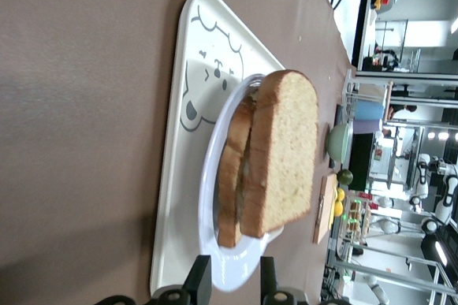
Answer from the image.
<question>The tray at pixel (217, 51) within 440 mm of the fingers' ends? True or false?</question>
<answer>True.</answer>
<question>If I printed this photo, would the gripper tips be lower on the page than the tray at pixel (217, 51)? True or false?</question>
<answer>True.</answer>
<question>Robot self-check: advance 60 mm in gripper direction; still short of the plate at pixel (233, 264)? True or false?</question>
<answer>True.</answer>
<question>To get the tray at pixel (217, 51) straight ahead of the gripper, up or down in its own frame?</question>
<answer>Up.</answer>
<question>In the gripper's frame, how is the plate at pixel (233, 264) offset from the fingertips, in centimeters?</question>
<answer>Left: 1.2 cm, down: 4.9 cm and forward: 14.6 cm.</answer>
